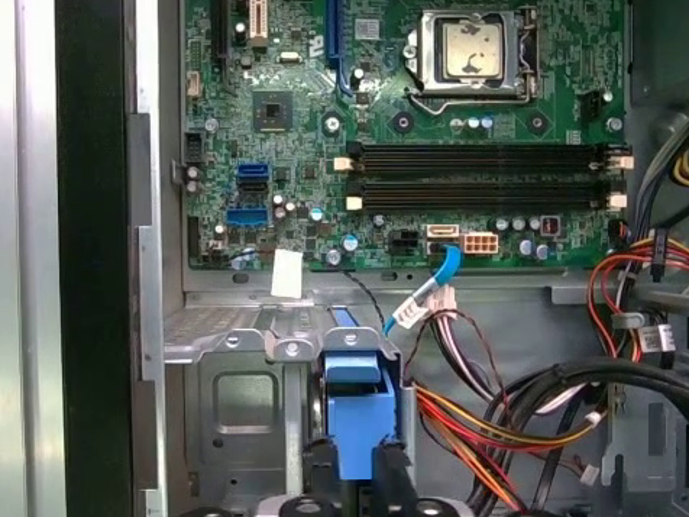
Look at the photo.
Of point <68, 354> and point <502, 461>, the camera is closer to point <68, 354>.
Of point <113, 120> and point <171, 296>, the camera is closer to point <113, 120>.
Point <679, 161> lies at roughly 31.2 cm from the camera.
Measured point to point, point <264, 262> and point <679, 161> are 22.9 cm apart.
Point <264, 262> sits 31.2 cm from the camera.
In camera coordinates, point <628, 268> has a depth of 31.7 cm.
